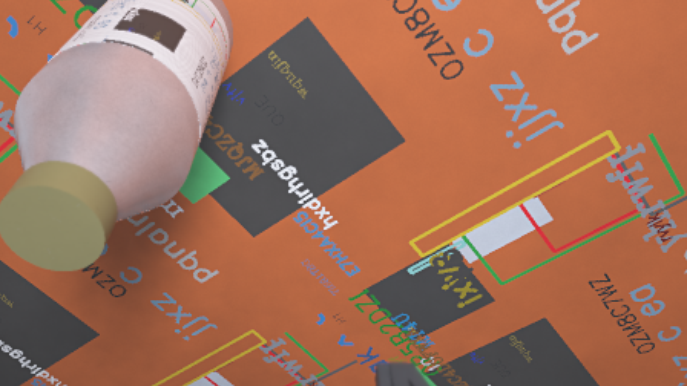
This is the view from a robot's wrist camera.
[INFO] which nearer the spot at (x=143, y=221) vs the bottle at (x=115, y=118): the bottle at (x=115, y=118)
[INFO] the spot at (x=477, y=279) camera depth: 0.400 m
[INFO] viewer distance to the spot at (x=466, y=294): 0.407 m
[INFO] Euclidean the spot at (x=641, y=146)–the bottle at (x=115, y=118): 0.279 m
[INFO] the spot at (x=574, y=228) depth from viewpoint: 0.379 m
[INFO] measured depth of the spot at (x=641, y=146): 0.349 m
